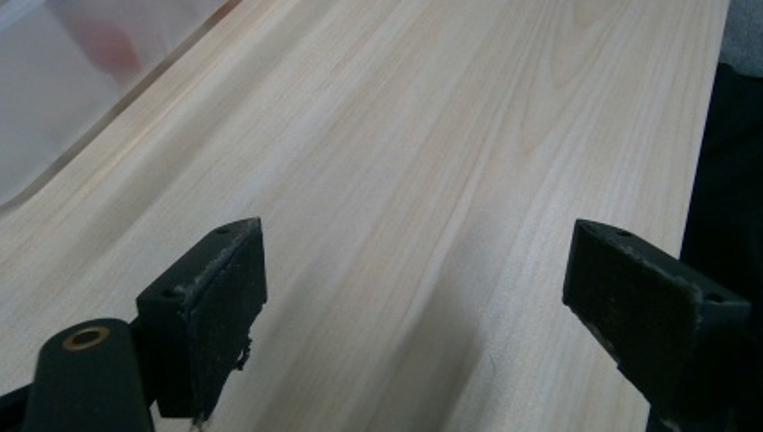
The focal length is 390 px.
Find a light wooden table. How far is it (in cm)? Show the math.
Position in the image: (405, 135)
Edge pixels: (9, 215), (684, 215)
Apparent size = 684 - 9 = 675 px
Physical size ≈ 23.9 cm
Distance from the camera = focal length · physical size / apparent size = 390 · 23.9 / 675 = 13.8 cm
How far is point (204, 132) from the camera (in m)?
0.139
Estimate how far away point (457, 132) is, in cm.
15.5
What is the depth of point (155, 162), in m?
0.132
